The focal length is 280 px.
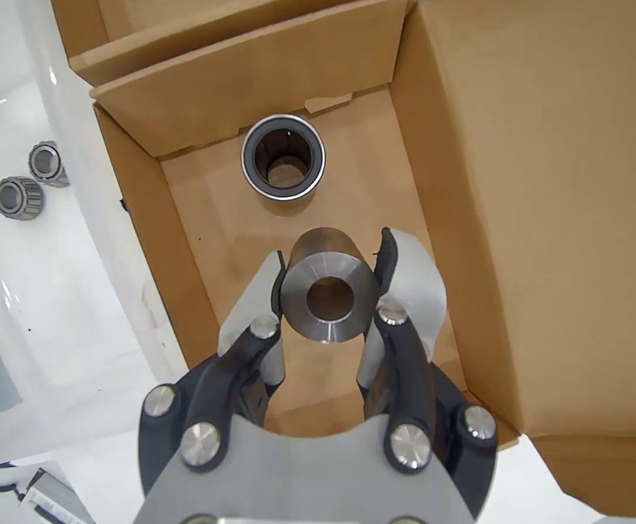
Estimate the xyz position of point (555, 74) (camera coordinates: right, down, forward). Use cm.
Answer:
(12.6, -10.0, 13.4)

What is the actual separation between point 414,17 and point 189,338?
0.844 ft

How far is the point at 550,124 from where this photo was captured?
0.14 meters

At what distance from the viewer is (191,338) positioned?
196 millimetres

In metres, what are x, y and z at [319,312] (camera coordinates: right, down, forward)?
(0.000, 0.020, 0.113)

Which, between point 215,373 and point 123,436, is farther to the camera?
point 123,436

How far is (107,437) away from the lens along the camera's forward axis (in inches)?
10.37

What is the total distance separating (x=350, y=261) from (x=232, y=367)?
0.06m

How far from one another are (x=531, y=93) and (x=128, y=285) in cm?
25.5

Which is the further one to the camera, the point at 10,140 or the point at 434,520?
the point at 10,140

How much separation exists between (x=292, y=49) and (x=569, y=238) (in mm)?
202

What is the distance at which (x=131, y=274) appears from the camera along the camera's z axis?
168 mm

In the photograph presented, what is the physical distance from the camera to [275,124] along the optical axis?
0.531 feet

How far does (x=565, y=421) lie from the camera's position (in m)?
0.18

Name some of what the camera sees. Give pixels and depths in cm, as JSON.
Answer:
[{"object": "steel sleeve", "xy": [327, 301], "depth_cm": 11.5}]

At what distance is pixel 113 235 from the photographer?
0.17 meters

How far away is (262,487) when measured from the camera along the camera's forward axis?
53mm

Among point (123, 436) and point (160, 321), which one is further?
point (123, 436)
